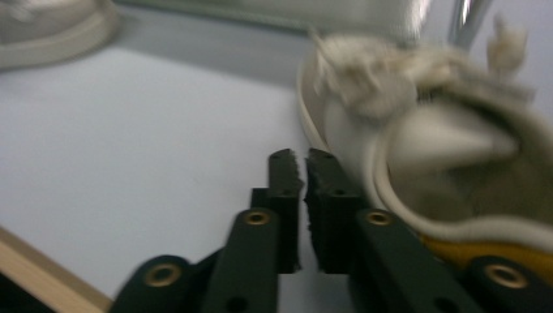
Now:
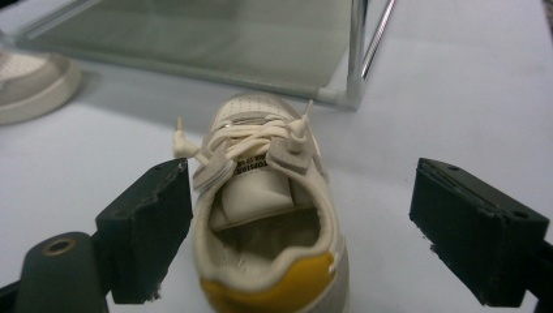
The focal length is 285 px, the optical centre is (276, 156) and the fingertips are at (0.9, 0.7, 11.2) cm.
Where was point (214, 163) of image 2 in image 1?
[392, 87]
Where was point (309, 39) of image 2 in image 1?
out of view
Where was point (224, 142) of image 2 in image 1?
[386, 64]
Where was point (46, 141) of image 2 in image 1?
[84, 86]
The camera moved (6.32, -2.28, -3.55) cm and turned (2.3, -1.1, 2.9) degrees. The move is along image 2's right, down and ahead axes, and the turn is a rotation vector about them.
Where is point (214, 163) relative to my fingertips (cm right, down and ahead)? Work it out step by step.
Match in image 1: (392, 87)
Lens distortion: small
Without the rotation = (392, 87) rotated by (-2.3, 1.1, -2.9) degrees = (394, 93)
Parallax in x = 394 - 214 = 180 px
Pixels from centre = 394 - 276 = 118 px
Depth = (focal length * move right - pixels from centre * move ahead) / parallax = (285 * 6.32 - 118 * (-3.55)) / 180 = (1801.2 - (-418.9)) / 180 = 2220.1 / 180 = 12.3 cm
Right of the camera = (x - centre x) * depth / focal length = (214 - 276) * 12.3 / 285 = -2.7 cm
Down from the camera = (y - centre y) * depth / focal length = (163 - 156) * 12.3 / 285 = 0.3 cm
From the fingertips = (right, down, depth) - fingertips = (-2.7, 0.3, 12.3) - (0.9, 0.7, 11.2) = (-3.6, -0.4, 1.1) cm
Is that point where the fingertips would close? maybe
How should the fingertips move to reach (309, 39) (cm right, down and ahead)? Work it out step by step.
Match in image 1: out of view, so can't triangulate
Estimated depth ≈ 30.7 cm
Right of the camera = (x - centre x) * depth / focal length = (309 - 276) * 30.7 / 285 = 3.6 cm
Down from the camera = (y - centre y) * depth / focal length = (39 - 156) * 30.7 / 285 = -12.6 cm
From the fingertips = (right, down, depth) - fingertips = (3.6, -12.6, 30.7) - (0.9, 0.7, 11.2) = (2.7, -13.3, 19.5) cm
Is that point where the fingertips would close? no
